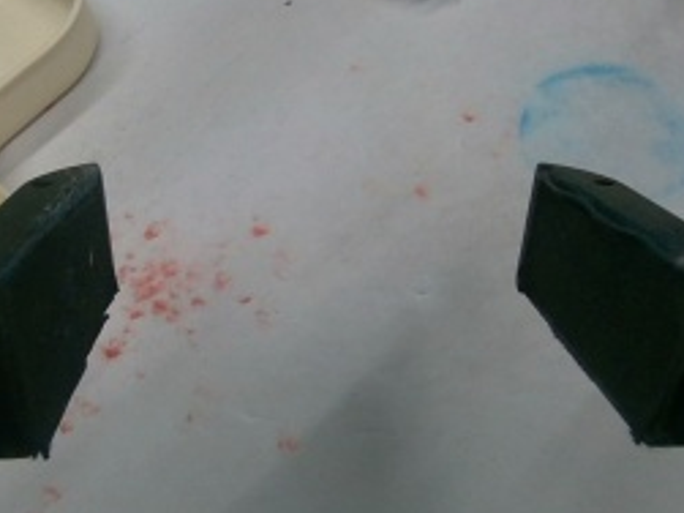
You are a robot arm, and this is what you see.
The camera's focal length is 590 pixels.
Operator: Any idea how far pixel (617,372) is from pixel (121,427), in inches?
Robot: 4.3
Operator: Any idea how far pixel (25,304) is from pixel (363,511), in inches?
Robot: 3.3
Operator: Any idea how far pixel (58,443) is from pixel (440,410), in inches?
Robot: 3.6
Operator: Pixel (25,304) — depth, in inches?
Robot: 2.9
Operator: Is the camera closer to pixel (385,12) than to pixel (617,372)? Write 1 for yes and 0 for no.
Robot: 0
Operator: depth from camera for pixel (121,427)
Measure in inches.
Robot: 5.5
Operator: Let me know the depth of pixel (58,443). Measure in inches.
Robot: 5.5
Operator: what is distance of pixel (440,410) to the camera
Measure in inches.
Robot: 5.3
